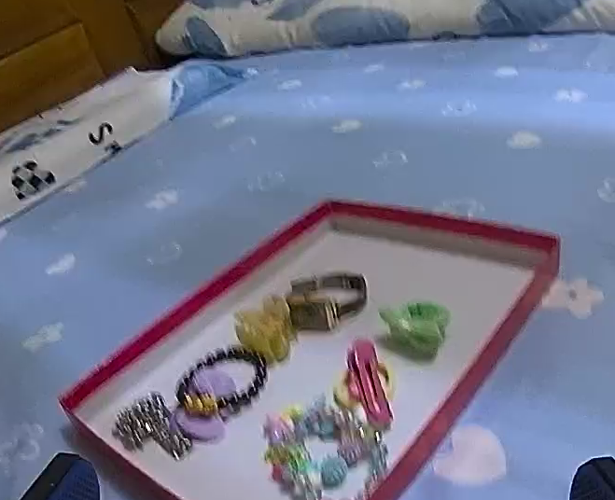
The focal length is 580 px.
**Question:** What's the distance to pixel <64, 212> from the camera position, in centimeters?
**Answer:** approx. 77.1 cm

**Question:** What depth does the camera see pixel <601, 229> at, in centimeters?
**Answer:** approx. 41.1 cm

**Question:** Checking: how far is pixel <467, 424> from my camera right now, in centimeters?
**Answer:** approx. 28.7 cm

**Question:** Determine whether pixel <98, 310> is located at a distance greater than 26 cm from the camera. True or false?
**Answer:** true

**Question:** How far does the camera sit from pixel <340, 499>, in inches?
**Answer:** approx. 10.3 in

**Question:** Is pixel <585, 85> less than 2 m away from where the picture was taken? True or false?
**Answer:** true

